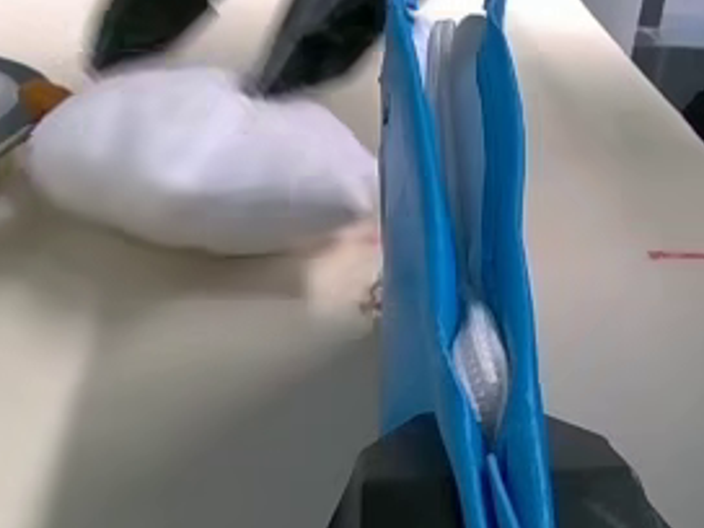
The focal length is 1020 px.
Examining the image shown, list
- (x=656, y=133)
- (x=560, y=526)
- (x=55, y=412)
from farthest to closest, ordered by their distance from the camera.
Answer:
(x=656, y=133) > (x=55, y=412) > (x=560, y=526)

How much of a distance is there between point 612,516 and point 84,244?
0.213 meters

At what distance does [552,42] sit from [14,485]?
35.0 centimetres

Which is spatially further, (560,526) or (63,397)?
(63,397)

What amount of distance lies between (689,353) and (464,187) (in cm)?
15.7

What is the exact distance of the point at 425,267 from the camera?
0.299 feet

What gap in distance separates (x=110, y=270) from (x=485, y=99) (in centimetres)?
16.2

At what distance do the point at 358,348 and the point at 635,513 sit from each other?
6.35 inches

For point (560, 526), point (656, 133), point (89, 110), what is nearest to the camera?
point (560, 526)

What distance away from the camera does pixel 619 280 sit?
0.882ft

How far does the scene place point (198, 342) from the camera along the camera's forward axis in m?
0.226

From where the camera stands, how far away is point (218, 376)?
0.707 feet

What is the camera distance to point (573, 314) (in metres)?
0.252

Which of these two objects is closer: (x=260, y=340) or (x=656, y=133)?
(x=260, y=340)

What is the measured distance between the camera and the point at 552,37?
0.469 meters

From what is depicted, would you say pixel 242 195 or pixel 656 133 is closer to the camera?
pixel 242 195

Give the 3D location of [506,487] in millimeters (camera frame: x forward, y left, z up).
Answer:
(70, -11, -16)

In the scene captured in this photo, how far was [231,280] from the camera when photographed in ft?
0.823

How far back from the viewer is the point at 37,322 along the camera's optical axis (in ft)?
0.749

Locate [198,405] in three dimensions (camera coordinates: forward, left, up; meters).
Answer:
(0.207, 0.031, -0.029)

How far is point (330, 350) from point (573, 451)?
0.502ft

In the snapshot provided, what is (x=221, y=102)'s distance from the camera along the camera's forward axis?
251 mm

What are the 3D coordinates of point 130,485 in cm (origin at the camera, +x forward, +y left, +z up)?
(18.4, 4.0, -4.0)
